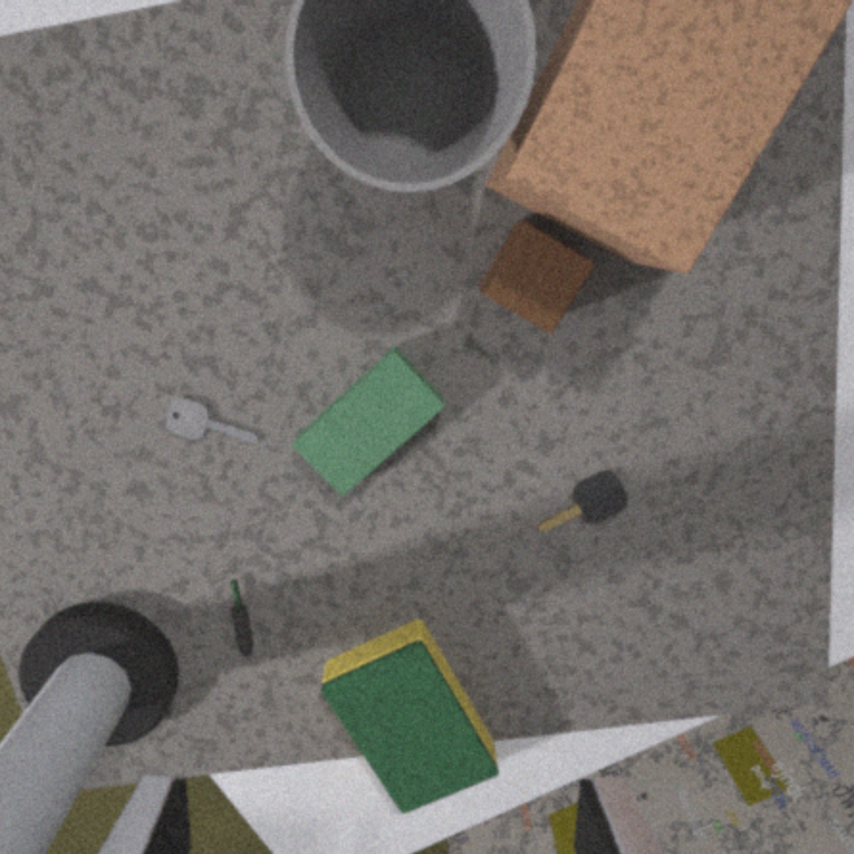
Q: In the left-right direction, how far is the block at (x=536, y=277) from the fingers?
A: right by 6.9 cm
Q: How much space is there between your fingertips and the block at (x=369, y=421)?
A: about 27.4 cm
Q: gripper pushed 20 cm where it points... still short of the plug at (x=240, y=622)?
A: yes
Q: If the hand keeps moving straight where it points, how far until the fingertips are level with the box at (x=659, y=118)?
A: about 20.0 cm
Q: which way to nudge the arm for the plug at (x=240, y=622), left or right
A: left
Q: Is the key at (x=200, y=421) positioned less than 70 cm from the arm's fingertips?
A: yes
